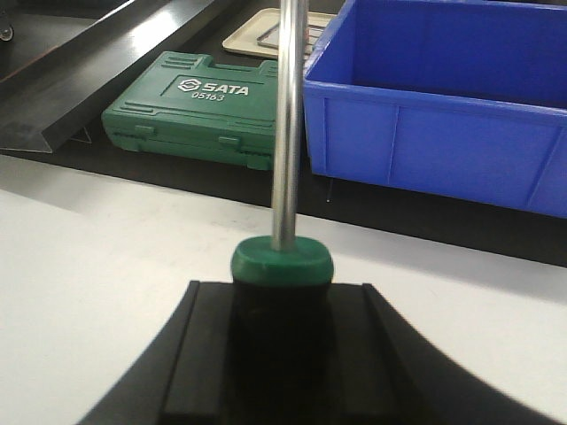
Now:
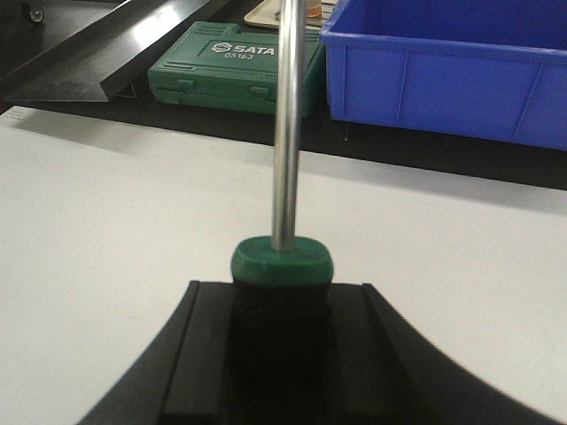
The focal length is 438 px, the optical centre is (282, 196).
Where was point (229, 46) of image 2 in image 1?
[197, 83]
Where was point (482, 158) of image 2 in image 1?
[489, 227]
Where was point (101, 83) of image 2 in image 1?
[43, 133]
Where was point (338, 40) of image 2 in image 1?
[317, 90]
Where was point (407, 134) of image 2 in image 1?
[401, 194]
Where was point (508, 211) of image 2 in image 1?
[520, 299]
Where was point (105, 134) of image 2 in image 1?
[54, 185]
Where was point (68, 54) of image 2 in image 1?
[23, 86]
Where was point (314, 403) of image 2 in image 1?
on the gripper
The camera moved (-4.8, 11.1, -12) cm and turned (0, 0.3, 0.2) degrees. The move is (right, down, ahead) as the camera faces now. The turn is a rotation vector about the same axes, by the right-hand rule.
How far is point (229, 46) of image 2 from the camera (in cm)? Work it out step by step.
In image 1: (197, 83)
Lens distortion: small
Without the rotation = (197, 83) rotated by (0, -0.3, -0.2) degrees = (194, 83)
Shift in y = 83 - 46 = 37 px
Pixels from centre = 83 - 196 = -113 px
Depth = (focal length × move down - pixels from centre × move ahead) / shift = (438 × 11.1 - (-113) × (-12)) / 37 = (4861.8 - 1356) / 37 = 3505.8 / 37 = 94.8 cm
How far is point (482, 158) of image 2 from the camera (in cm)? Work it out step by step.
In image 1: (489, 227)
Lens distortion: small
Without the rotation = (489, 227) rotated by (0, -0.3, -0.2) degrees = (486, 226)
Shift in y = 226 - 158 = 68 px
Pixels from centre = 226 - 196 = 30 px
Depth = (focal length × move down - pixels from centre × move ahead) / shift = (438 × 11.1 - 30 × (-12)) / 68 = (4861.8 - (-360)) / 68 = 5221.8 / 68 = 76.8 cm
